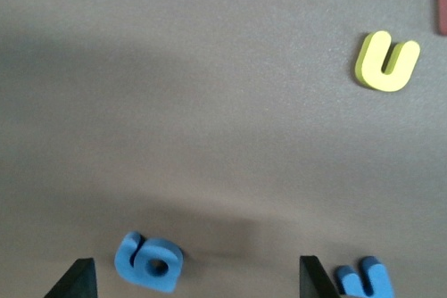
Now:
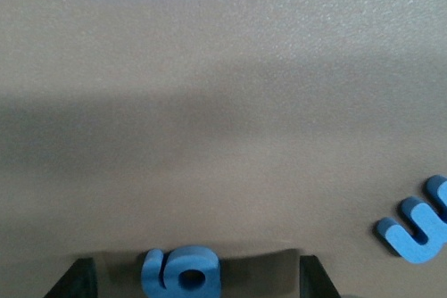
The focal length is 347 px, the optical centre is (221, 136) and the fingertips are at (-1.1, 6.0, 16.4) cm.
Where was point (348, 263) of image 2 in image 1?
out of view
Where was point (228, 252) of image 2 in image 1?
[193, 255]
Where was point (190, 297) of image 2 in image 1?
[150, 281]
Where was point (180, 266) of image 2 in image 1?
[151, 254]
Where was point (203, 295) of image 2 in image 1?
[162, 283]
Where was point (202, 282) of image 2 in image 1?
[165, 273]
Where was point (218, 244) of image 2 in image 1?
[187, 247]
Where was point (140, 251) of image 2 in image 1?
[123, 229]
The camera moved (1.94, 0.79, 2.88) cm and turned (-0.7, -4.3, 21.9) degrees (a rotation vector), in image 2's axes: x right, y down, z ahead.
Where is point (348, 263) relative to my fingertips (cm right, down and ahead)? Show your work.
Same point in image 1: out of view, so can't triangulate
Depth by eye ≈ 15.4 cm
Right of the camera = (x - centre x) × depth / focal length = (348 - 221) × 15.4 / 347 = 5.6 cm
Down from the camera = (y - centre y) × depth / focal length = (263 - 136) × 15.4 / 347 = 5.6 cm
From the fingertips = (right, down, depth) - fingertips = (5.6, 5.6, 15.4) - (-1.1, 6.0, 16.4) = (6.7, -0.4, -1.0) cm
Would closing now pinch that exact spot? no
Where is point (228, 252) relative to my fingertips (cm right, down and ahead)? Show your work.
Same point in image 1: (193, 255)
Lens distortion: small
Without the rotation = (193, 255) rotated by (0.7, 4.3, -21.9) degrees = (264, 248)
Parallax in x = 264 - 228 = 36 px
Pixels from centre = 264 - 221 = 43 px
Depth = (focal length × move right - pixels from centre × move ahead) / parallax = (347 × 1.94 - 43 × 2.88) / 36 = (673.18 - 123.84) / 36 = 549.34 / 36 = 15.3 cm
Right of the camera = (x - centre x) × depth / focal length = (228 - 221) × 15.3 / 347 = 0.3 cm
Down from the camera = (y - centre y) × depth / focal length = (252 - 136) × 15.3 / 347 = 5.1 cm
From the fingertips = (right, down, depth) - fingertips = (0.3, 5.1, 15.3) - (-1.1, 6.0, 16.4) = (1.4, -0.9, -1.1) cm
Would closing now pinch that exact spot? yes
